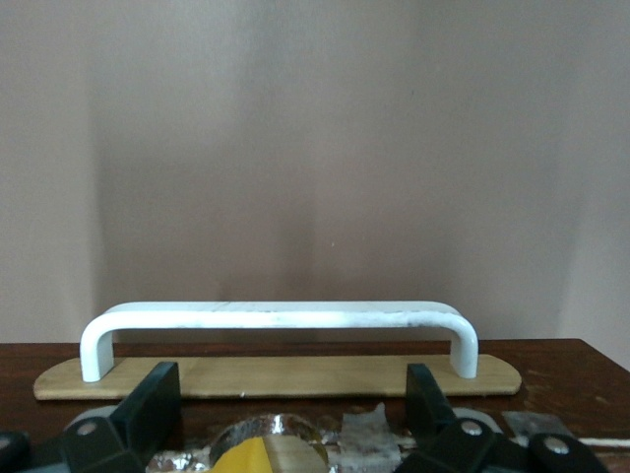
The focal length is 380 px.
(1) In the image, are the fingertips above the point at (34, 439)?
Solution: Yep.
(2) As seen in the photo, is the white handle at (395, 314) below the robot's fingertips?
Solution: Nope.
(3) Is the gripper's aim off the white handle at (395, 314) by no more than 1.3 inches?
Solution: Nope.
